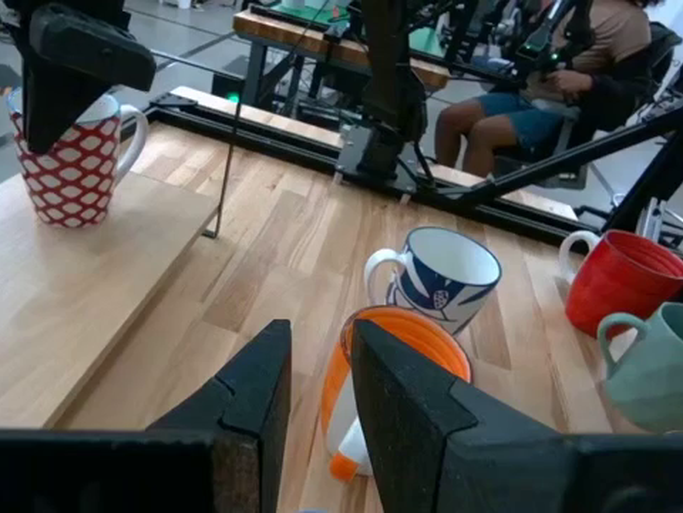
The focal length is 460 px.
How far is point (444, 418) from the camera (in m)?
0.062
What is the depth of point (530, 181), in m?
0.657
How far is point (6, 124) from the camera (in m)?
2.283
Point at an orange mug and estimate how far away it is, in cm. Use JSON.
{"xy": [416, 329], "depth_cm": 32.7}
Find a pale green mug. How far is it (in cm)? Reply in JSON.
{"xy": [672, 378], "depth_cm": 39.7}
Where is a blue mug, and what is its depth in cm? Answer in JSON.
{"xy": [447, 278], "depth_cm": 37.1}
